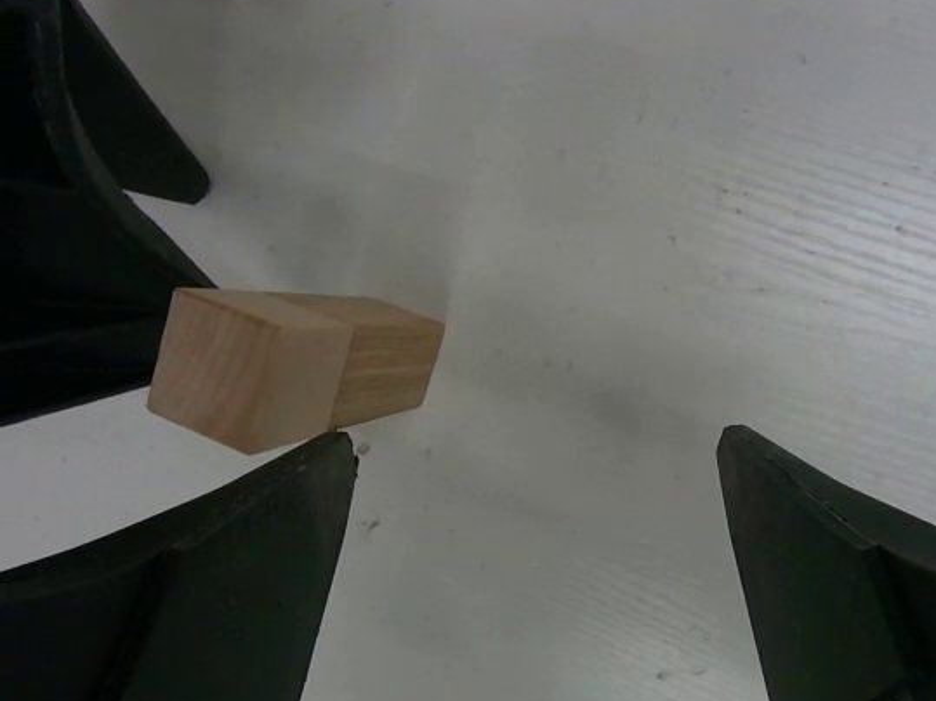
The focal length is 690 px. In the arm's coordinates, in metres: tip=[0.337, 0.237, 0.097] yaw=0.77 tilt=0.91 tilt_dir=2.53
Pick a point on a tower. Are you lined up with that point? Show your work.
Tower: at (294, 366)
Where the gripper would land if it went straight down: (598, 417)
Offset right in the image: about -0.053 m
Offset up in the image: about 0.017 m
Image right, in the arm's axes = (cos(yaw), sin(yaw)) = (cos(0.77), sin(0.77)) = (0.718, 0.696)
Image up, in the arm's axes = (-sin(yaw), cos(yaw)) = (-0.696, 0.718)
Move = offset right * image right + offset up * image up = -0.053 * (0.718, 0.696) + 0.017 * (-0.696, 0.718) = (-0.050, -0.025) m
New position = tip + move = (0.337, 0.237) + (-0.050, -0.025) = (0.287, 0.212) m
Length of the move = sqrt((-0.050)^2 + (-0.025)^2) = 0.056 m
Lined up (within 0.02 m)? 0.056 >= 0.02, so no
